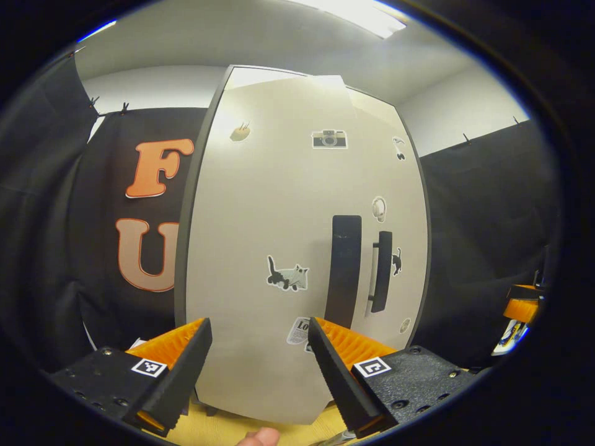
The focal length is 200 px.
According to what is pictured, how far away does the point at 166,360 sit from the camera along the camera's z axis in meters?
0.06

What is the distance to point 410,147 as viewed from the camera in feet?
1.46

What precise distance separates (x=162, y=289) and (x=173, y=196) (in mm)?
429

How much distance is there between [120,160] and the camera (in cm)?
57.5

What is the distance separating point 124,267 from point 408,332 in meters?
0.98

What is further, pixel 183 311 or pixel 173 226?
pixel 173 226

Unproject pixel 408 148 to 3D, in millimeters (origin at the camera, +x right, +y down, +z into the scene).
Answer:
(306, -222, 439)

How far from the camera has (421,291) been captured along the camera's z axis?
1.232ft

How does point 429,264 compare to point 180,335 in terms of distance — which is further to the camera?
point 429,264

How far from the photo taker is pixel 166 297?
0.60 m

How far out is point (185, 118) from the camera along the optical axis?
71.9cm

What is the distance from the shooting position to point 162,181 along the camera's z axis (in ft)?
2.13

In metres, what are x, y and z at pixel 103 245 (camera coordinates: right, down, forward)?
(-0.779, 0.104, 0.514)

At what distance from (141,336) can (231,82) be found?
1.11 m

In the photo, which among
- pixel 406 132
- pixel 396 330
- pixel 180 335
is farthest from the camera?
pixel 406 132

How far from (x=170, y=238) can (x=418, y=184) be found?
83.4 centimetres

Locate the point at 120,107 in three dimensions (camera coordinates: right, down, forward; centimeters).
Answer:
(-96.9, -79.8, 59.7)

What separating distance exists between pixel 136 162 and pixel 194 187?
0.67 m

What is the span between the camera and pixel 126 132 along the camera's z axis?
593 millimetres

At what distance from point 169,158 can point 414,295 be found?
3.246 feet

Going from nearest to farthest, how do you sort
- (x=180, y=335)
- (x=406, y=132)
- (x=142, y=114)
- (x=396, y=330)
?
(x=180, y=335)
(x=396, y=330)
(x=406, y=132)
(x=142, y=114)

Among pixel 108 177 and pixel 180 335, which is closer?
pixel 180 335

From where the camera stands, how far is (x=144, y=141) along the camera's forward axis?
2.069 ft
